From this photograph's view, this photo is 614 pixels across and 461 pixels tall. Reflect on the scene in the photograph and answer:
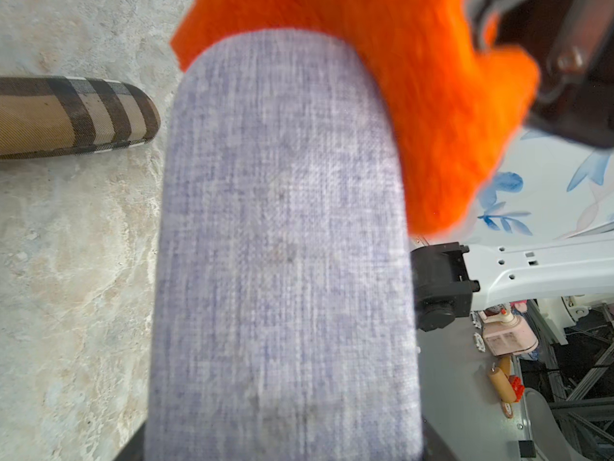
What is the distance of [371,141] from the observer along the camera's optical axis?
78mm

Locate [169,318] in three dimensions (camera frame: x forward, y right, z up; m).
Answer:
(0.066, -0.029, -0.017)

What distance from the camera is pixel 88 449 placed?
0.685 feet

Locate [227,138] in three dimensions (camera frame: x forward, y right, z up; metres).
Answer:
(0.070, -0.018, 0.019)

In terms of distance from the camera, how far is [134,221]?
0.947ft

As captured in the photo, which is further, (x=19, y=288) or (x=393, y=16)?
(x=19, y=288)

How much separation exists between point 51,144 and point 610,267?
527mm

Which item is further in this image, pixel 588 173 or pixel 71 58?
pixel 588 173

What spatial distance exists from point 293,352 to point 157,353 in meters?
0.03

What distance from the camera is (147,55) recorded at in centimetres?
37.5

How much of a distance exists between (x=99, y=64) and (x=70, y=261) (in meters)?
0.21

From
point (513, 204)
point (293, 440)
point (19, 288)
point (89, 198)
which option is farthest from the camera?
point (513, 204)

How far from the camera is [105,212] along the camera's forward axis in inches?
10.72

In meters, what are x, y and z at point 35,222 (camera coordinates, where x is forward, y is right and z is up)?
(0.233, -0.205, 0.006)

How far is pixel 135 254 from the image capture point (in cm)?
27.8

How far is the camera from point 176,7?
449 millimetres

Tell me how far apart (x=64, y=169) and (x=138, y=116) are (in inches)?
3.03

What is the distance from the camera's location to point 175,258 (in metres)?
0.07

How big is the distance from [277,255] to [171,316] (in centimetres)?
2.5

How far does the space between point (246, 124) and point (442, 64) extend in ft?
0.15

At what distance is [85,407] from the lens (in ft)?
0.71

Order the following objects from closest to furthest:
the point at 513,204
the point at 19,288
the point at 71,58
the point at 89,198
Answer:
the point at 19,288 → the point at 89,198 → the point at 71,58 → the point at 513,204

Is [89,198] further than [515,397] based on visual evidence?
No
